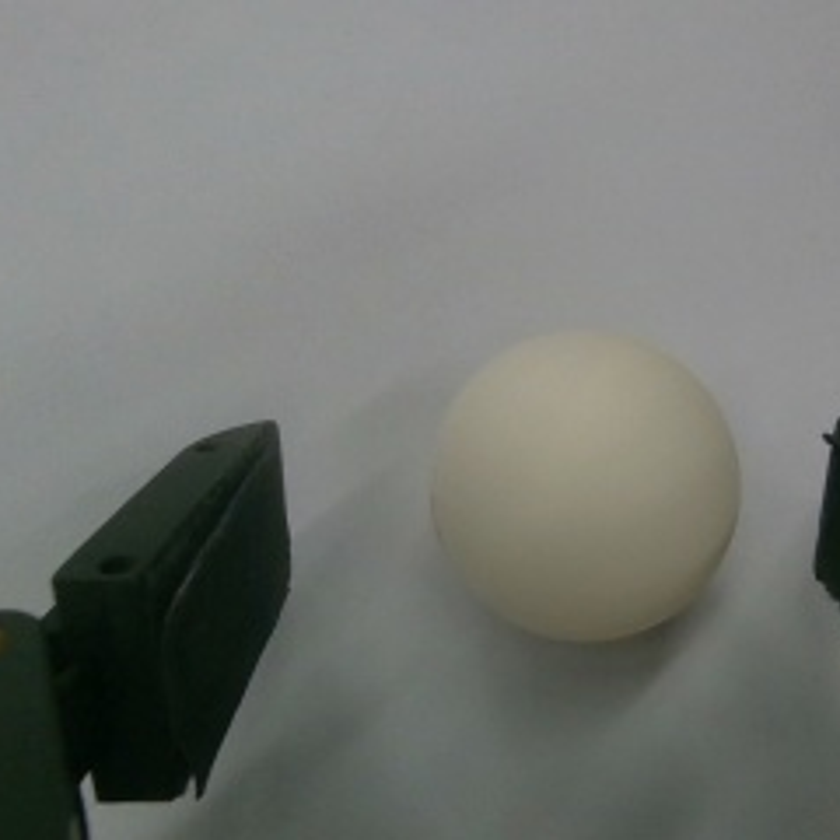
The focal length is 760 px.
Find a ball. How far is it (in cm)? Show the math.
Pixel: (586, 484)
Endpoints: (432, 488), (740, 488)
Span in pixels = 740 - 432 = 308 px
Physical span ~ 3.7 cm
Distance from the camera = focal length * physical span / span in pixels = 760 * 3.7 / 308 = 9.1 cm
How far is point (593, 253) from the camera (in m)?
0.15
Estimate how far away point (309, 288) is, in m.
0.14
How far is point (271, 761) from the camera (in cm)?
9.9
